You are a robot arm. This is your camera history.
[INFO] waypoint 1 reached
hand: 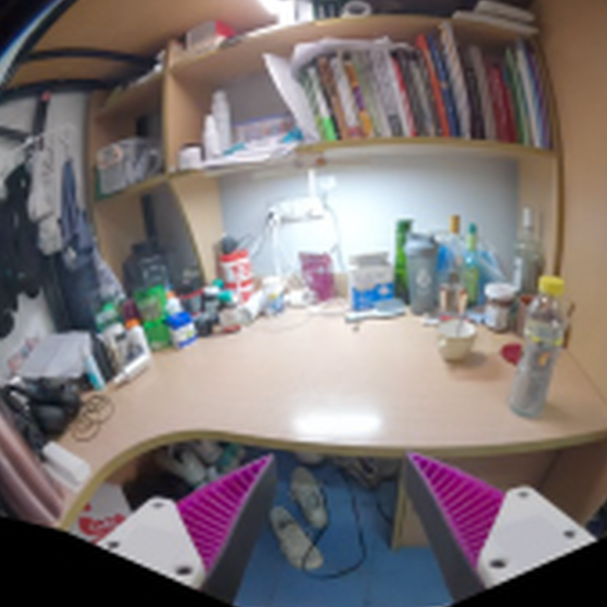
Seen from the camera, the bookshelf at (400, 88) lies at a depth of 59.4 centimeters.
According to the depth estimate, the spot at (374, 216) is 103.8 centimeters from the camera.
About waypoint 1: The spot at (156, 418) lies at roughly 53.8 centimeters from the camera.
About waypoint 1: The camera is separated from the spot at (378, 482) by 112.0 centimeters.
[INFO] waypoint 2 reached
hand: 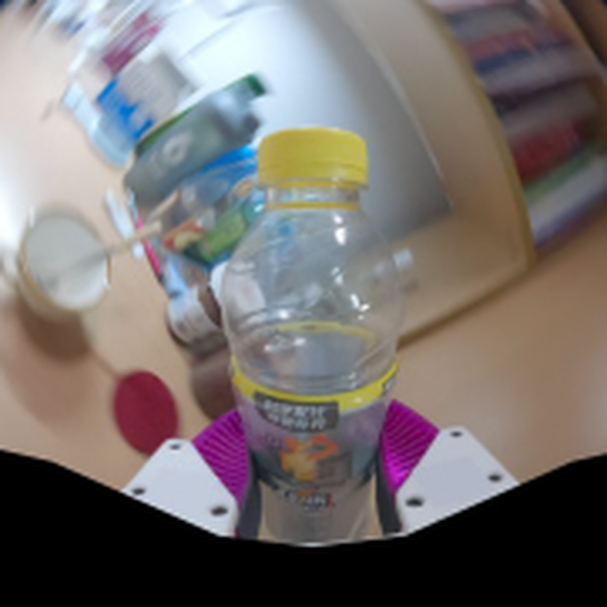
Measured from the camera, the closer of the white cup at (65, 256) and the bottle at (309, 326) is the bottle.
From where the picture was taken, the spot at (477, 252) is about 38.3 centimeters away.
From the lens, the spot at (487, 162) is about 28.2 centimeters away.
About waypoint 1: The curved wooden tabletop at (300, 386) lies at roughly 59.4 centimeters from the camera.
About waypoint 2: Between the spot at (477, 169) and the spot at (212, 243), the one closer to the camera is the spot at (477, 169).
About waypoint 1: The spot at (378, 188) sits 99.8 centimeters from the camera.
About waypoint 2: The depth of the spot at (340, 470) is 9.3 centimeters.
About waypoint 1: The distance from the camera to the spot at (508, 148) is 54.4 centimeters.
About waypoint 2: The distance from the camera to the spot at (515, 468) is 16.8 centimeters.
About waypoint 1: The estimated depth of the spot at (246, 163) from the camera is 65.7 centimeters.
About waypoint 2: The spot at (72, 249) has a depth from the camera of 20.0 centimeters.
